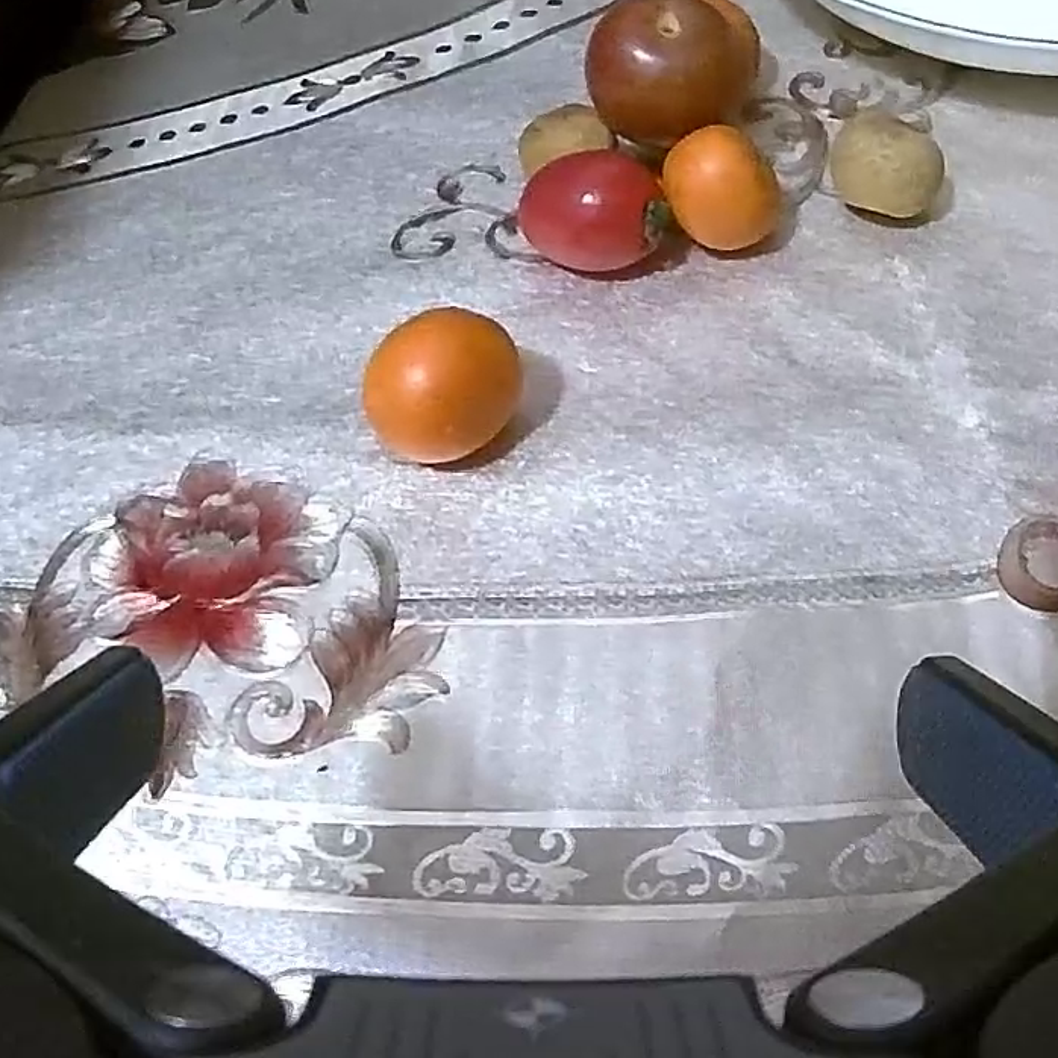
Let's figure out how wide the orange fruit at pixel [441, 384] is.
=> Roughly 34 millimeters
Give me the depth of the orange fruit at pixel [441, 384].
=> Roughly 224 millimeters
